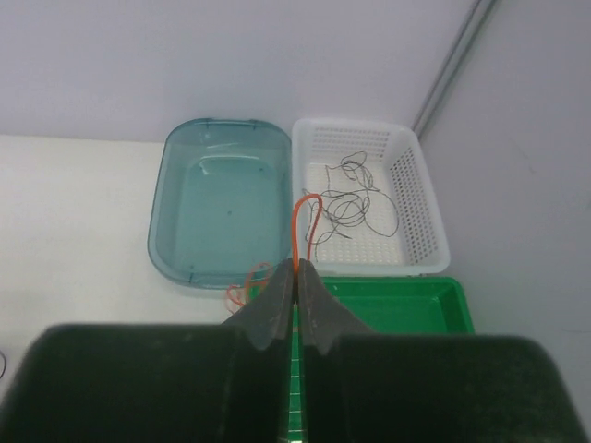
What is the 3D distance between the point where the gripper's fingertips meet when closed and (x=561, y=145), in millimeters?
452

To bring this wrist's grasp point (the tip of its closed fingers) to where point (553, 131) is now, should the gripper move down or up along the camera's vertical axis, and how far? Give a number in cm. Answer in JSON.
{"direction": "up", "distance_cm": 13.7}

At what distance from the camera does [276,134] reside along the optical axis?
30.11 inches

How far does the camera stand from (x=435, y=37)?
62.0 cm

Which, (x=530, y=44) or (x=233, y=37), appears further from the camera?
(x=233, y=37)

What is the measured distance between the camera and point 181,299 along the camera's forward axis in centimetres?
62.4

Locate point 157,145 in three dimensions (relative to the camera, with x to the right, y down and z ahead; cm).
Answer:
(-31.2, -18.2, 80.5)

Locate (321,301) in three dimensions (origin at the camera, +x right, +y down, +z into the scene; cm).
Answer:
(0.7, 2.0, 9.6)

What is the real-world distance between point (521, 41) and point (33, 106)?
2.860 feet

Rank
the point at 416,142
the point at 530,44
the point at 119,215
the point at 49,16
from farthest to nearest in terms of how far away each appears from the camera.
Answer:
the point at 416,142
the point at 119,215
the point at 49,16
the point at 530,44

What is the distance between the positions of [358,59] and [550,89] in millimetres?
317

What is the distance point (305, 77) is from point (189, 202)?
335mm

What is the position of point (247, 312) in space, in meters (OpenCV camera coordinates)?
(-0.012, 0.021, 0.088)

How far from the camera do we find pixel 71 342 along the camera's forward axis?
33 mm

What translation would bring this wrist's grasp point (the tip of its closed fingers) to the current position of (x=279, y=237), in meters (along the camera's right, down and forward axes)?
(-0.032, 0.005, 0.561)

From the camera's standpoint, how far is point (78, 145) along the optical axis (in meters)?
0.781

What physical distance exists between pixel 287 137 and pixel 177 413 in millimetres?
756

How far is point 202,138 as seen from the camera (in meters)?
0.767

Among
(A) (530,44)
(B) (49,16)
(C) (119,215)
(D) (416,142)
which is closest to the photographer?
(A) (530,44)

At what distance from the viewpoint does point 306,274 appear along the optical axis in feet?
0.394

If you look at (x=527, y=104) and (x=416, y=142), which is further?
(x=416, y=142)

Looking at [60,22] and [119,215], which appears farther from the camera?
[119,215]

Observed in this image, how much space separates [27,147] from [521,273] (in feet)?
3.143

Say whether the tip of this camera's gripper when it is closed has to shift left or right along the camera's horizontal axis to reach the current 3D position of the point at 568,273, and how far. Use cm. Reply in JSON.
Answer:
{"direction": "right", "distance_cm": 32.6}

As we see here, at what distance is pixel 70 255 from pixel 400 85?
0.695 m

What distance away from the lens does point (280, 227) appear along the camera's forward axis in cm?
72.0

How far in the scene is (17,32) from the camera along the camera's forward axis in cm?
59.2
